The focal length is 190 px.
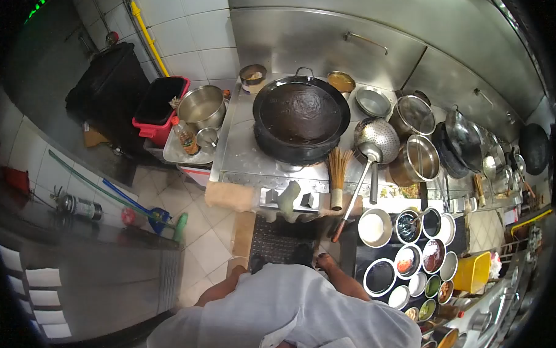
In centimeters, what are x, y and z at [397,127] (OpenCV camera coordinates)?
(62.7, -23.9, 82.4)

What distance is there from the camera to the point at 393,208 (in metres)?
0.78

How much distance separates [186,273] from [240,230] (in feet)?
1.96

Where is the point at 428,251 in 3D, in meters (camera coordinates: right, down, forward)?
(0.696, 0.368, 0.607)

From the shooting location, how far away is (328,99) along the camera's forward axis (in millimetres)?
860

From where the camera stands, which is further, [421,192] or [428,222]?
[421,192]

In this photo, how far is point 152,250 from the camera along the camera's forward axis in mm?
958

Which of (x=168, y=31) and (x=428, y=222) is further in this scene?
(x=168, y=31)

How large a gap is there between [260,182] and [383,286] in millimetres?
721

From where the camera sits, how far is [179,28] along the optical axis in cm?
80.4

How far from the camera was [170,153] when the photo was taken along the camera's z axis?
92.9 centimetres

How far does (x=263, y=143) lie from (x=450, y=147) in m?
1.19

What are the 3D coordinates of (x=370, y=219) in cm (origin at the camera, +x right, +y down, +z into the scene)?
(40.0, 19.9, 72.7)

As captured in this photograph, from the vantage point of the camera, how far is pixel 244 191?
0.81 meters

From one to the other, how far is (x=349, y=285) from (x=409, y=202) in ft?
1.94

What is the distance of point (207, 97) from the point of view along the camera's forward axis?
967 mm

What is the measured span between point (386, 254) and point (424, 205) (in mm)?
377

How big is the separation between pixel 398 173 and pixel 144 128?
4.689ft

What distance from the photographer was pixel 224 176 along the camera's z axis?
87.3 cm

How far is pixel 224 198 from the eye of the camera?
779 mm
